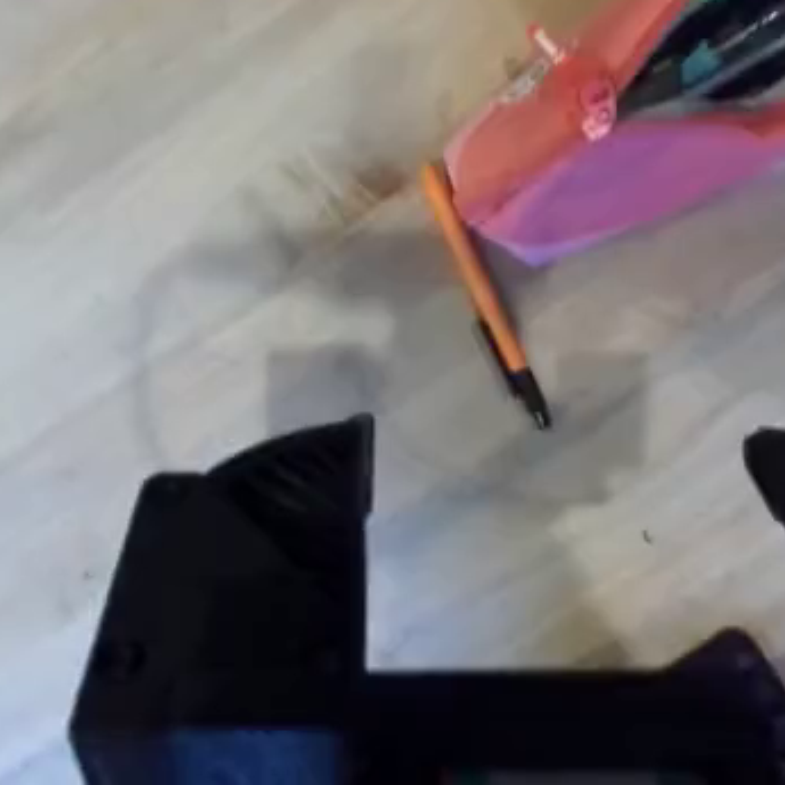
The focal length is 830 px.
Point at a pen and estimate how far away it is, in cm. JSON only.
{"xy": [494, 326], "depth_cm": 41.6}
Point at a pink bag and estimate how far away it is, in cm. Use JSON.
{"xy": [558, 189], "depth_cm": 35.4}
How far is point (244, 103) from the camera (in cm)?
41.3
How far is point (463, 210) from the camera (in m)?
0.391
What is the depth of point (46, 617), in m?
0.427
